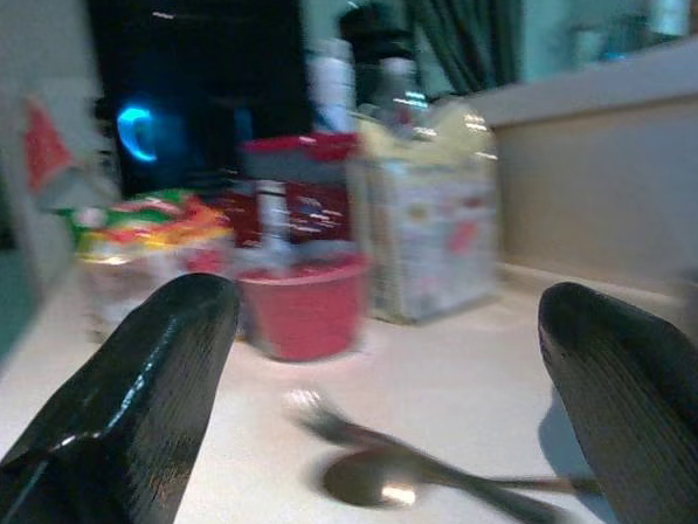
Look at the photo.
For pixel [531, 474] versus the fork near [312, 411], closer to the camera is pixel [531, 474].
Depth-wise, of pixel [301, 457] and pixel [156, 342], the nearer is pixel [156, 342].
With pixel [613, 353] set to zero depth, the spoon near [365, 475] sits at 19 cm.
